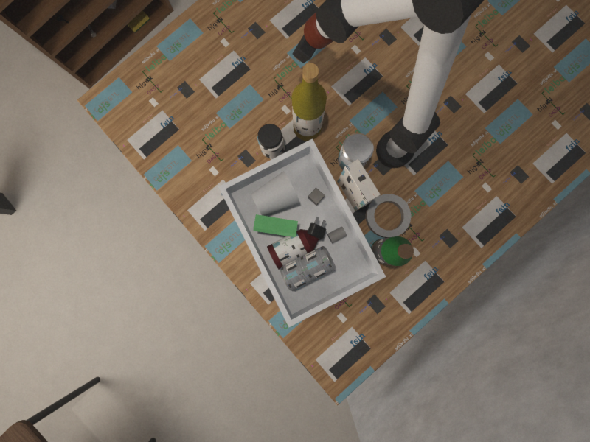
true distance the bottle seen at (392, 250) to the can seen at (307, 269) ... 19.9 cm
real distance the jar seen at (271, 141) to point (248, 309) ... 103.2 cm
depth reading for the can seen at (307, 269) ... 83.2 cm
